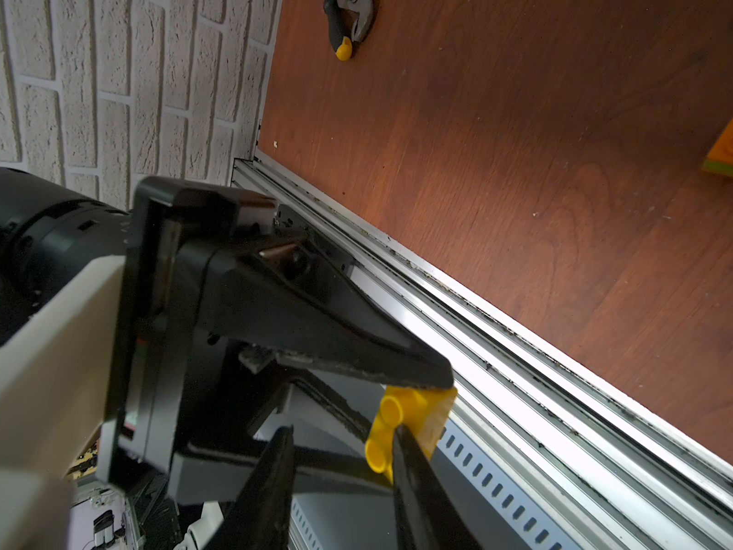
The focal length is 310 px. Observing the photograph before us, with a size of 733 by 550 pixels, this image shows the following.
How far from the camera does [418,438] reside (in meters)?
0.100

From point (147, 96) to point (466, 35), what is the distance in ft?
1.661

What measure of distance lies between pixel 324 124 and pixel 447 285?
11.14 inches

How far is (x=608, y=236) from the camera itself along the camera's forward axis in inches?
9.78

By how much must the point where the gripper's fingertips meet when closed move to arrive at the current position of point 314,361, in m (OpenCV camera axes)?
(-0.010, -0.025, -0.003)

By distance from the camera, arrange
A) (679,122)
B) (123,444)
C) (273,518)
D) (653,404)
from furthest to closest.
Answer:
(653,404)
(679,122)
(123,444)
(273,518)

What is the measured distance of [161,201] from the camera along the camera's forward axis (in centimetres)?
8.3

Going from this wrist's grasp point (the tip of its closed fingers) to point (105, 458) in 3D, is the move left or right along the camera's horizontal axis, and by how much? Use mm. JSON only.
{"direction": "left", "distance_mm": 82}

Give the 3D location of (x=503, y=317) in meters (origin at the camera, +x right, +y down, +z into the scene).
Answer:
(0.128, 0.037, 0.303)

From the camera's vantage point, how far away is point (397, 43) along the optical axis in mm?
357

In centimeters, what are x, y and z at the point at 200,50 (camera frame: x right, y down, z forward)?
(-28.6, -36.1, 50.8)

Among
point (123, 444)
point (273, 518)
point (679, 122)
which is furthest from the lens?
point (679, 122)

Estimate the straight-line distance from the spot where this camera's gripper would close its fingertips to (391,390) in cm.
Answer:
2.2

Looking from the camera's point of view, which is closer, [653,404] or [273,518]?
[273,518]

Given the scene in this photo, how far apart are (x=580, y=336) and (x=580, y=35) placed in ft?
0.723

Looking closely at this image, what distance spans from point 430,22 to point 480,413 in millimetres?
380

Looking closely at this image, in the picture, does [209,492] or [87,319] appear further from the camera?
[209,492]

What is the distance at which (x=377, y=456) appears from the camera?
103 millimetres

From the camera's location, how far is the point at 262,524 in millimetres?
62

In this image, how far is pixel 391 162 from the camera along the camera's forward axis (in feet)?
1.224

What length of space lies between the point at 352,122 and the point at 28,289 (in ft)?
1.230

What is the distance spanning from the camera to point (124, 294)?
0.091 m

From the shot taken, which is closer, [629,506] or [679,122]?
[679,122]

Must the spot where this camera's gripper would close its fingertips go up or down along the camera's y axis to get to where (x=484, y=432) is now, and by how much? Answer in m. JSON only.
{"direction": "down", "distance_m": 0.096}

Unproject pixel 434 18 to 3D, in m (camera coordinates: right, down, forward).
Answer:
(0.070, -0.251, 0.326)

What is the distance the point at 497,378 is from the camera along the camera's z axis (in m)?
0.307

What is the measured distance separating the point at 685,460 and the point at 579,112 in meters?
0.247
